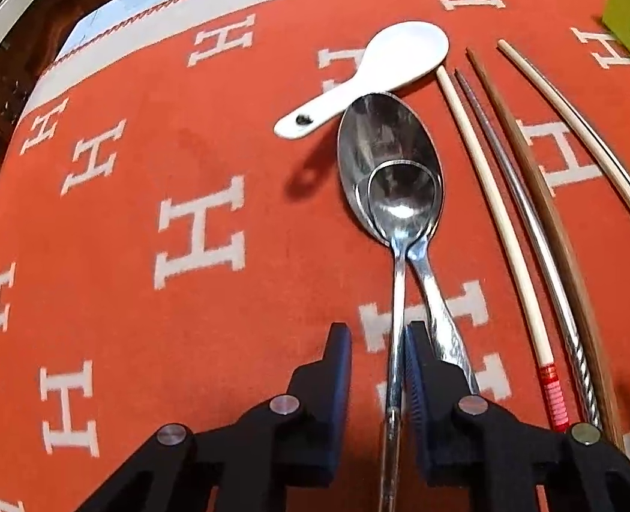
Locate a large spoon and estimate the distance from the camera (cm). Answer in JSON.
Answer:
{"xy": [373, 135], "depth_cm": 13.7}

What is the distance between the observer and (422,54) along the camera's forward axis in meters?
0.17

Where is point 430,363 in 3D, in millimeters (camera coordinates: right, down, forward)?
(30, 29, 92)

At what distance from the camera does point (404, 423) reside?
0.12 metres

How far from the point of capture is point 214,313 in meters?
0.14

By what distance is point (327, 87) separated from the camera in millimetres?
180

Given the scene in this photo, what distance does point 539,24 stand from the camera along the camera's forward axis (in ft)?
0.58

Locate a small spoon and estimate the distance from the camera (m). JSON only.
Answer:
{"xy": [404, 195], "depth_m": 0.135}

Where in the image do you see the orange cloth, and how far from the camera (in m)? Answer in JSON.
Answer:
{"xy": [132, 209], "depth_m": 0.176}

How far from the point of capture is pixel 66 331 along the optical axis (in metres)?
0.16

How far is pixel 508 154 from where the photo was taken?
145mm

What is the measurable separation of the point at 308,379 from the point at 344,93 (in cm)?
11.6

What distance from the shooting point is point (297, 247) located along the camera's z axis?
0.15 metres

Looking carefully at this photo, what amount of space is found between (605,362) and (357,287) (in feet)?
0.33

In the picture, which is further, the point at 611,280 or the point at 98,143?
the point at 98,143

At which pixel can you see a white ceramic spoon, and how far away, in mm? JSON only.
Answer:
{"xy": [373, 74], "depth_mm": 164}

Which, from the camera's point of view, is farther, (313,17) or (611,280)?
(313,17)

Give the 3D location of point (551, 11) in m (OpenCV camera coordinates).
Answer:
(0.162, -0.178, 0.180)

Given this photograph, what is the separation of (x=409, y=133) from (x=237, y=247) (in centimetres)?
8.5

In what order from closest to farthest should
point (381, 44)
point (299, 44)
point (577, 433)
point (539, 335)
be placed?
point (577, 433), point (539, 335), point (381, 44), point (299, 44)

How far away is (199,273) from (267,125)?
80mm
